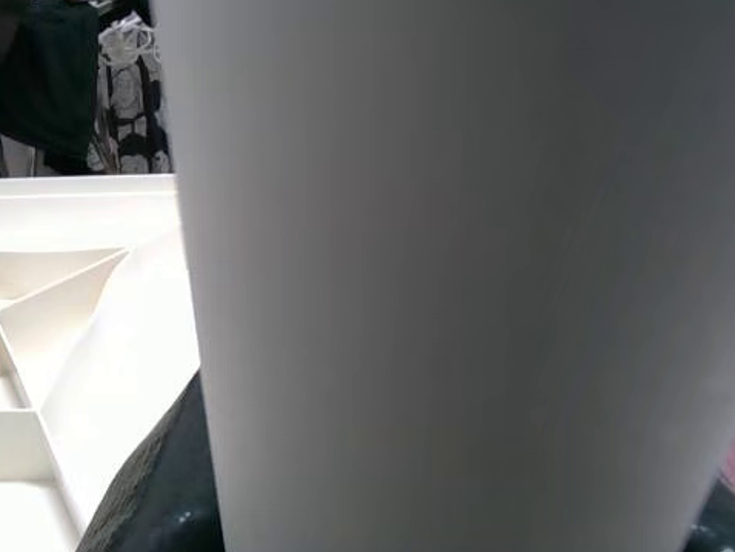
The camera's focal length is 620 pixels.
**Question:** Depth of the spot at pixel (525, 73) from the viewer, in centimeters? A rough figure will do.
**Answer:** 4 cm

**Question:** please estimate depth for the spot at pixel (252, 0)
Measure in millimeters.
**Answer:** 41 mm

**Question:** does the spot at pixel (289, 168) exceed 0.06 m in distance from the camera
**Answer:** Nope

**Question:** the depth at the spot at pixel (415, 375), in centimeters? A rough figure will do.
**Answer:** 5 cm

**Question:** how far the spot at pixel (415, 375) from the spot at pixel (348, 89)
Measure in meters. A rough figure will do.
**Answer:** 0.02 m

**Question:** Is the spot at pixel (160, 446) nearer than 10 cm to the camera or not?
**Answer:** Yep

